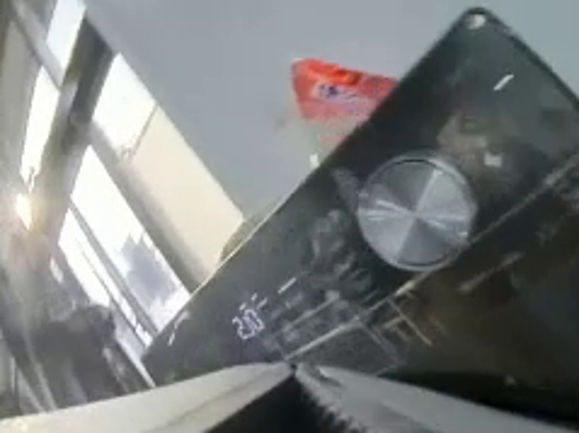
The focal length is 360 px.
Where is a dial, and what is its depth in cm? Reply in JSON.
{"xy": [415, 211], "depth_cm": 19.9}
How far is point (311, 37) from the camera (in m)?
1.006
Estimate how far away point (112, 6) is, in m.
1.393
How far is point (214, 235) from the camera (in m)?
1.924
